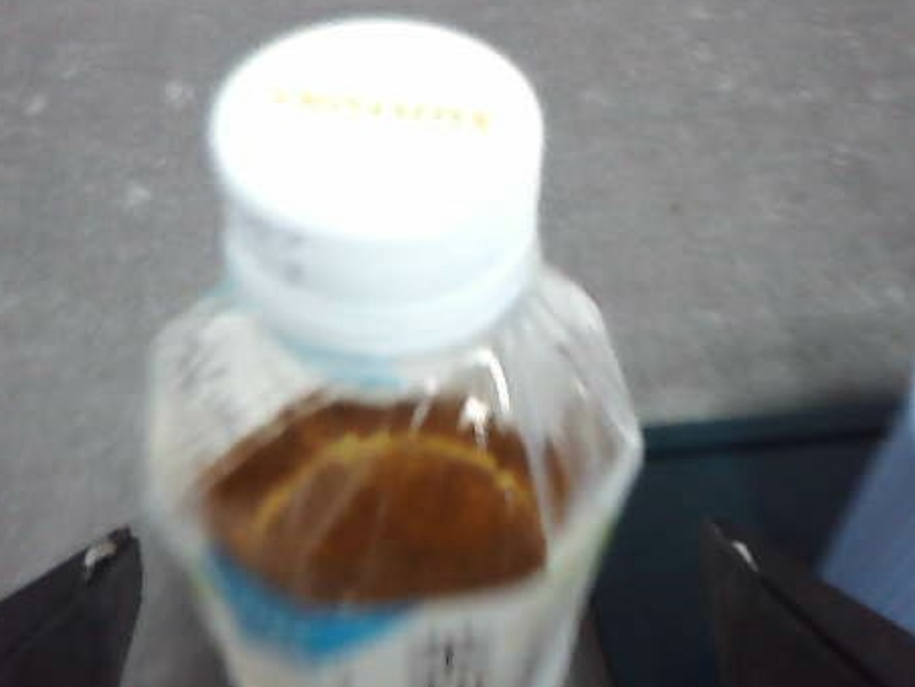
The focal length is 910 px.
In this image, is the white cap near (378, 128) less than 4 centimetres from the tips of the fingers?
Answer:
no
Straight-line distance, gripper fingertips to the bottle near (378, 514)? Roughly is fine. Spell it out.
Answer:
two centimetres
